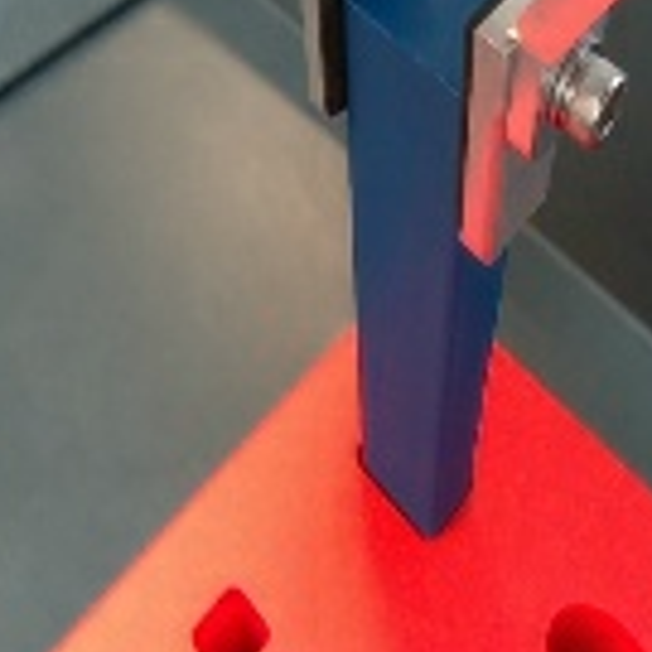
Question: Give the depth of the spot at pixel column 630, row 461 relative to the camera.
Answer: approx. 29.7 centimetres

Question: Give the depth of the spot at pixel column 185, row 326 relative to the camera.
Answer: approx. 34.0 centimetres

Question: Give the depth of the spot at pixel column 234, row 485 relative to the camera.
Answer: approx. 24.8 centimetres

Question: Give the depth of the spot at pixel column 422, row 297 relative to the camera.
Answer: approx. 16.2 centimetres

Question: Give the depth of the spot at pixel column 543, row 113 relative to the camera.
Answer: approx. 11.4 centimetres

